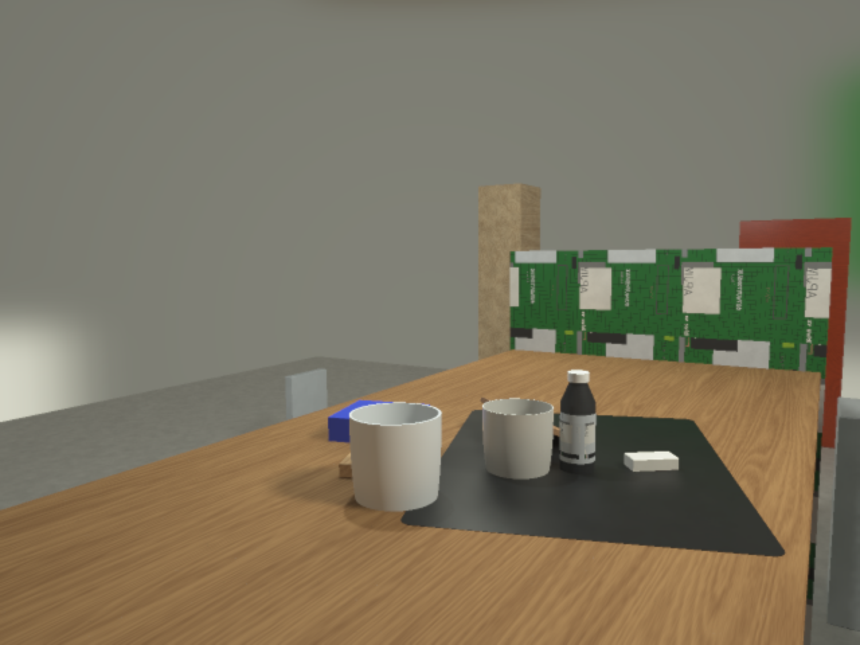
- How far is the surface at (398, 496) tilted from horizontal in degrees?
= 85
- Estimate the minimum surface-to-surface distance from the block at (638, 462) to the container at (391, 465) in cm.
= 28.7
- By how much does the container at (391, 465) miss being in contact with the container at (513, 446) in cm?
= 9.0
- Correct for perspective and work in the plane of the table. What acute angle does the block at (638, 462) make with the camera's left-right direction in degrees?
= 6
